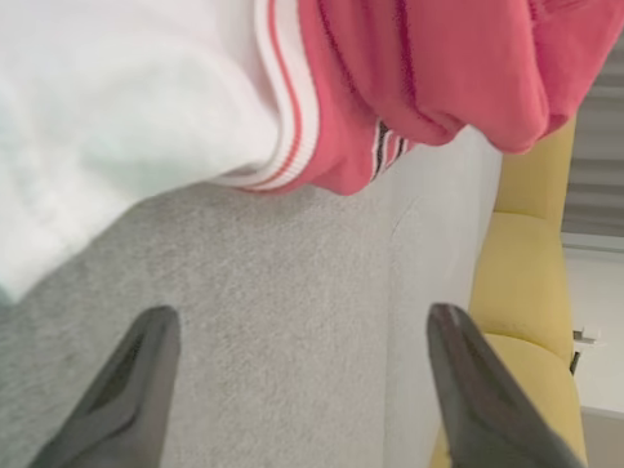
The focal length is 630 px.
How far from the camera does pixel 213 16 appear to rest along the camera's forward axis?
10.2 centimetres

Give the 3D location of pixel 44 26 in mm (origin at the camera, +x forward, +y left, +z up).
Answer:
(74, 31, 24)

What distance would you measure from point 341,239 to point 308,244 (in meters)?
0.039

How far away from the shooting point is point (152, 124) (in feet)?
0.306

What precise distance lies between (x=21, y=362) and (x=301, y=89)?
71 mm

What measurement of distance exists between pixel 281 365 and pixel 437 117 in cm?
9.1

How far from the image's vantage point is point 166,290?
138mm

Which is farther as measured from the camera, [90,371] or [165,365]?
[90,371]

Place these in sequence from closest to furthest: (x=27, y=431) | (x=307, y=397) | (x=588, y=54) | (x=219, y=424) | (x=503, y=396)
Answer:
1. (x=503, y=396)
2. (x=27, y=431)
3. (x=219, y=424)
4. (x=588, y=54)
5. (x=307, y=397)

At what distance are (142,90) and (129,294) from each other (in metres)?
0.051

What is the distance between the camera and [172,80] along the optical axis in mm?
94

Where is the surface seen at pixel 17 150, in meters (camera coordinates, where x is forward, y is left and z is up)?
(0.074, 0.035, 0.010)

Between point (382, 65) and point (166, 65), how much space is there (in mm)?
74

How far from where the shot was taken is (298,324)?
212mm

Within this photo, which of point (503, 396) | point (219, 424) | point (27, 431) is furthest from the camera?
point (219, 424)

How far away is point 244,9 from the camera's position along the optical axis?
0.359ft

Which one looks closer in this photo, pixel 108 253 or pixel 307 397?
pixel 108 253

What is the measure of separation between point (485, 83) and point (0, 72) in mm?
109

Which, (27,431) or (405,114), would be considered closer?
(27,431)

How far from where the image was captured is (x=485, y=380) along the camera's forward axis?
3.44 inches

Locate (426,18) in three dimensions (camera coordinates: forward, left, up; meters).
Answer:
(0.137, -0.024, 0.046)

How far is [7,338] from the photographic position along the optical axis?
9.9 cm

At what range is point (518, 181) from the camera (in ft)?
9.201
